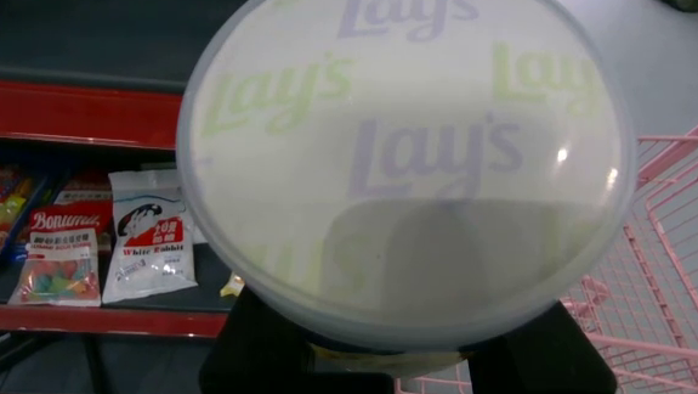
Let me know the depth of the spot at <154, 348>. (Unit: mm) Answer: 949
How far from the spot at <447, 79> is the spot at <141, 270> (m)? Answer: 0.658
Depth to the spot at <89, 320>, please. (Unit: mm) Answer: 605
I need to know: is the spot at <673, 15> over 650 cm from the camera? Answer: nope
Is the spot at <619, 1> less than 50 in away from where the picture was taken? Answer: nope
